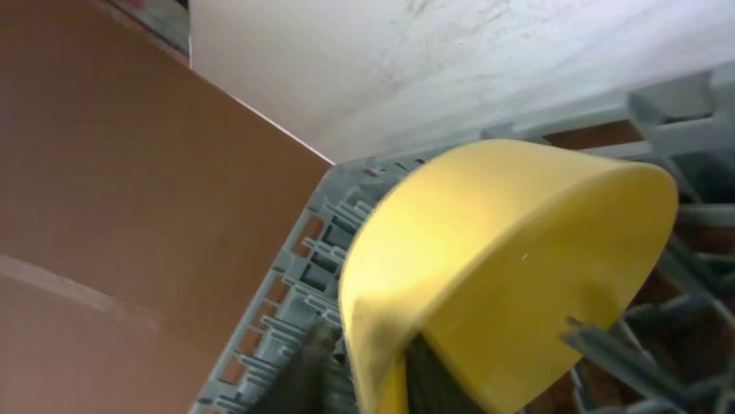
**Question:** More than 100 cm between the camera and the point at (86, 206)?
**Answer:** no

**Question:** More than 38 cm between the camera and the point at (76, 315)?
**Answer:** yes

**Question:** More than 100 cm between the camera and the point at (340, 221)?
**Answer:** no

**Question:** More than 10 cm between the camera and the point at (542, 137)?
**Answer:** yes

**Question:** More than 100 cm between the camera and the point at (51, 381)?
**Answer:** no

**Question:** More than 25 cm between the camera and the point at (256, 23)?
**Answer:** yes

